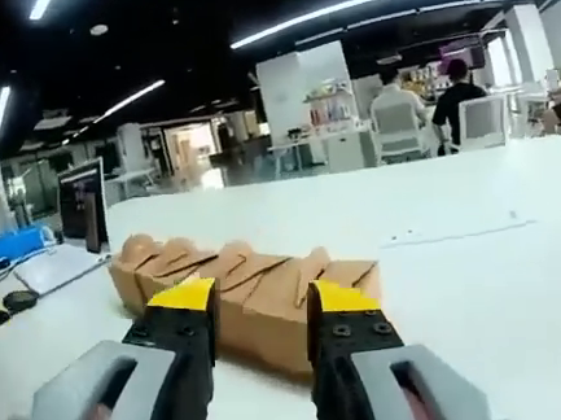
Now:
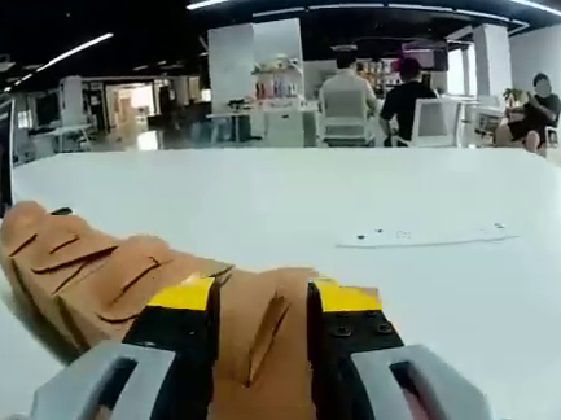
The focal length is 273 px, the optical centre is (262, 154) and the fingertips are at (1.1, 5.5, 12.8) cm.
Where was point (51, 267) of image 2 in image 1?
[168, 272]
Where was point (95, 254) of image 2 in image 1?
[202, 260]
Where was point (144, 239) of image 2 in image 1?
[237, 243]
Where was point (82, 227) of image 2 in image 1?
[189, 245]
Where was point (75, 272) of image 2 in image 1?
[190, 272]
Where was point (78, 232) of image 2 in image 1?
[187, 249]
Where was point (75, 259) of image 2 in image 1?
[188, 265]
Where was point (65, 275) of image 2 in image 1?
[180, 276]
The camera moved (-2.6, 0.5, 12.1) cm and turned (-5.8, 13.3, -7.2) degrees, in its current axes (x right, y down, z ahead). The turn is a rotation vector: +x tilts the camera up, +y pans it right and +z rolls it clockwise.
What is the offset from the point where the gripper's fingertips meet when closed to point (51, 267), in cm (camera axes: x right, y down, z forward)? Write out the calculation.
Match in image 1: (168, 272)
Lens distortion: too large to triangulate
Depth by eye ~ 15.3 cm
Right of the camera ~ -16.7 cm
Down from the camera ~ 8.9 cm
Offset = (right, down, depth) - fingertips = (-16.7, 8.9, 15.3) - (1.1, 5.5, 12.8) = (-17.8, 3.4, 2.5) cm
Is that point where the fingertips would close? no
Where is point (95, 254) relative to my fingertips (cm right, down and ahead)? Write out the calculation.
Match in image 1: (202, 260)
Lens distortion: too large to triangulate
Depth by eye ~ 18.0 cm
Right of the camera ~ -13.6 cm
Down from the camera ~ 8.1 cm
Offset = (right, down, depth) - fingertips = (-13.6, 8.1, 18.0) - (1.1, 5.5, 12.8) = (-14.7, 2.6, 5.2) cm
Is that point where the fingertips would close? no
